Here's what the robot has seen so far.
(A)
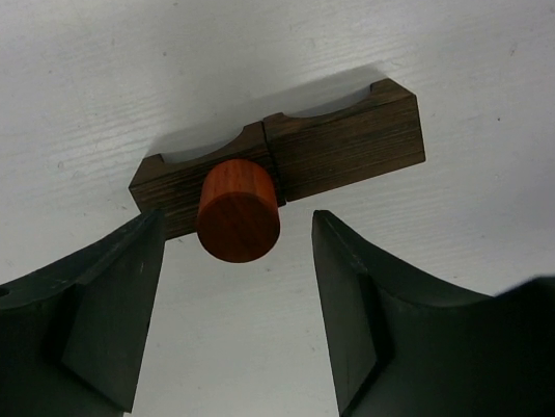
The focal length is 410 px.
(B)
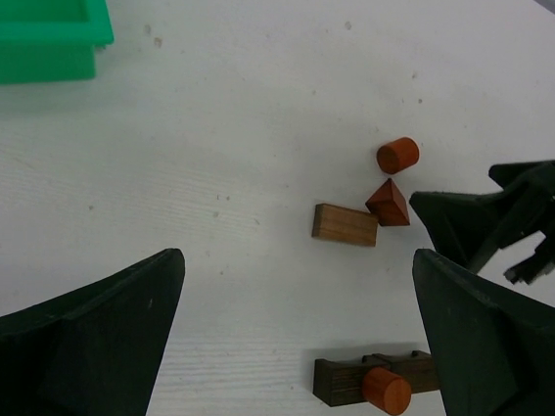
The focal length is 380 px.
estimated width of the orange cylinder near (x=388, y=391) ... 3.9 centimetres
